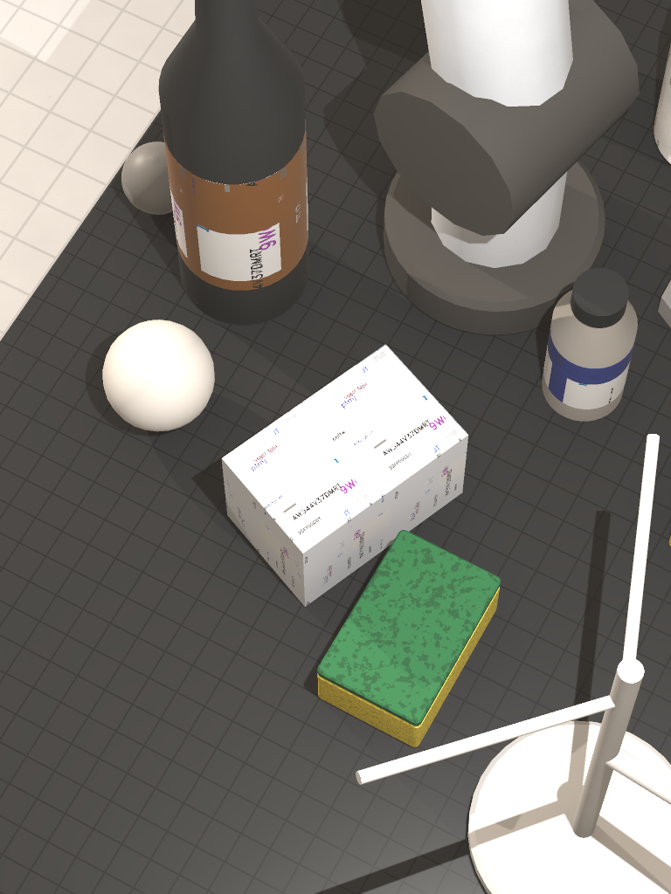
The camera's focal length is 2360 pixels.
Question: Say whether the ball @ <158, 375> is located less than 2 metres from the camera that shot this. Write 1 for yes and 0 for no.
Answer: 1

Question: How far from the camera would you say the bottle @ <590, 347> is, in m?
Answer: 1.27

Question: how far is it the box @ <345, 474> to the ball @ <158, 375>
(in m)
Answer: 0.12

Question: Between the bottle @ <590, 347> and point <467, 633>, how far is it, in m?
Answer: 0.17

